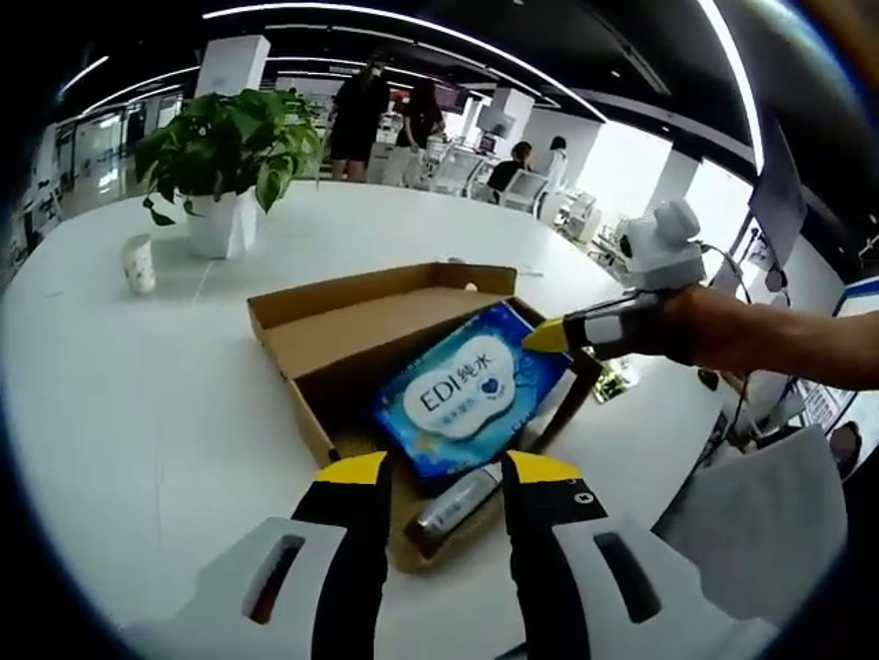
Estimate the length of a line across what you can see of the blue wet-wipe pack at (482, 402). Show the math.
Actual size ≈ 10.2 cm
Edge pixels: (437, 345), (510, 437)
Size in pixels = √((510 − 437)² + (437 − 345)²) = 117 px
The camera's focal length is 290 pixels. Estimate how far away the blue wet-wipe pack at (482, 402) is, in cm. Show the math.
Depth = focal length × actual size / size in pixels = 290 × 10.2 / 117 = 25.3 cm
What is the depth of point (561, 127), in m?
5.016
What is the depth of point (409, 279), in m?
0.432
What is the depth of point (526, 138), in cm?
570.3
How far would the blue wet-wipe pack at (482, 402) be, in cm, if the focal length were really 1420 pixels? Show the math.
Depth = focal length × actual size / size in pixels = 1420 × 10.2 / 117 = 123.8 cm
